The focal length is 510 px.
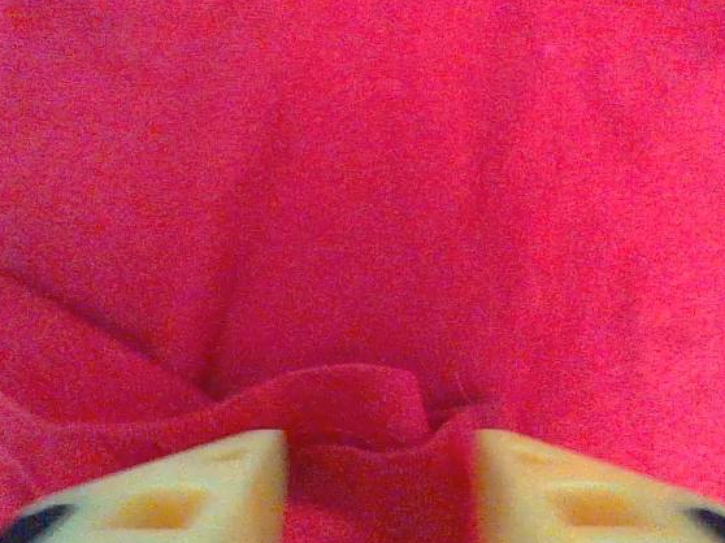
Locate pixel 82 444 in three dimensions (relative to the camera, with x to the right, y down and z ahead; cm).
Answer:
(-5.8, 3.6, 10.6)

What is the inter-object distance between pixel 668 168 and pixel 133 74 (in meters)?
0.114

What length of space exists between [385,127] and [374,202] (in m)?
0.016

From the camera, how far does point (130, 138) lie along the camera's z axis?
0.354 feet

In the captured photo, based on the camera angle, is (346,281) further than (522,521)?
Yes

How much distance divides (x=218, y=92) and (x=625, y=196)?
0.289 feet

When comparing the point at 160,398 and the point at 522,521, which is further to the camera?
the point at 160,398

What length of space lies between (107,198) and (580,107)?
0.333ft

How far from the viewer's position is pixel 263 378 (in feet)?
0.359

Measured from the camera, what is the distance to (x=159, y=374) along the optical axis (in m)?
0.106

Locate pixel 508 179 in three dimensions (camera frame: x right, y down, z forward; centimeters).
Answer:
(3.1, -1.9, 10.6)

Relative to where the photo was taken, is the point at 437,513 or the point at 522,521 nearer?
the point at 522,521

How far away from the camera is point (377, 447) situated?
103 millimetres

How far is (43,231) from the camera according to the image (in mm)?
109

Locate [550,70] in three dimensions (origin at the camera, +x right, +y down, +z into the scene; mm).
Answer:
(39, -42, 105)

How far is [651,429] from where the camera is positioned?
0.355ft

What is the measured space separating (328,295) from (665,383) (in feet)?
0.246

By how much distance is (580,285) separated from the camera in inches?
4.17

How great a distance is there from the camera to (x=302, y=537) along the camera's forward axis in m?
0.104

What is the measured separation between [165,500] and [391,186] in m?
0.070

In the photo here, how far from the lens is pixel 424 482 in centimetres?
10.2
